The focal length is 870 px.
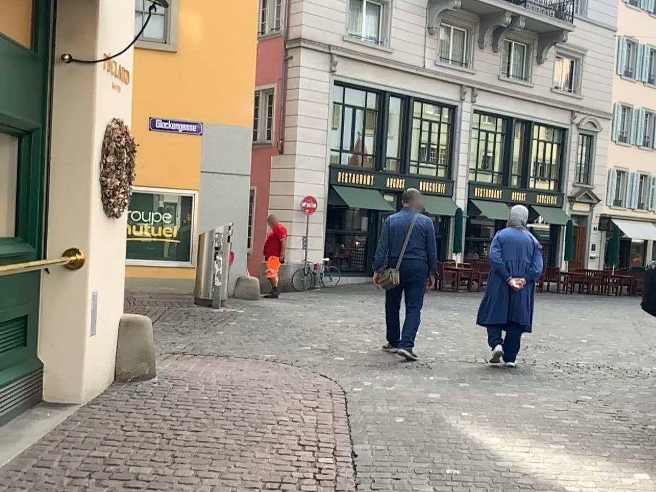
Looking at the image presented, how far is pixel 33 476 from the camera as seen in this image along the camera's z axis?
4227mm

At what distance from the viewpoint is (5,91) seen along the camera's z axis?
4914 mm

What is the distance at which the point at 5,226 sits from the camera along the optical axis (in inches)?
195

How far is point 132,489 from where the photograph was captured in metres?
4.18
